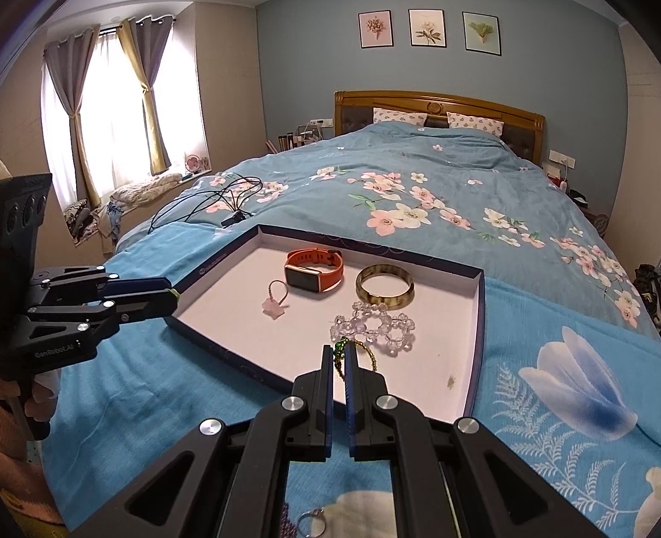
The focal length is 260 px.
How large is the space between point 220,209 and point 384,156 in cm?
67.7

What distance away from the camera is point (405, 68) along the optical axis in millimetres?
1674

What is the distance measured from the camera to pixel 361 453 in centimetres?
6.2

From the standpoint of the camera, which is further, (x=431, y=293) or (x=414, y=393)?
(x=431, y=293)

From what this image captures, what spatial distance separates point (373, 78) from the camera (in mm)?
1856

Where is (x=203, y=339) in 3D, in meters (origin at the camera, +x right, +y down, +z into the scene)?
(-0.108, 0.058, 0.199)

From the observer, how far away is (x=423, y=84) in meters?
1.686

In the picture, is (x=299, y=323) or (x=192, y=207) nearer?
(x=299, y=323)

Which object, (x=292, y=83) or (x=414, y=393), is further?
(x=292, y=83)

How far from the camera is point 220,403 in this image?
0.175 m

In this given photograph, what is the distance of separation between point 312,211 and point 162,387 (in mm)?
470

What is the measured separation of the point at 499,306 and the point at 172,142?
110.67 inches

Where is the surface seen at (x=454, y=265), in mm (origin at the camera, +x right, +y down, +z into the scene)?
(134, -5, 261)

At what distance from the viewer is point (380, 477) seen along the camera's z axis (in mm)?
125

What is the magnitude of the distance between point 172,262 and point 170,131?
246.5 cm

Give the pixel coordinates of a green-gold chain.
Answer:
(340, 349)

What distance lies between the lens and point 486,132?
1.436m

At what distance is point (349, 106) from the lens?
80.48 inches
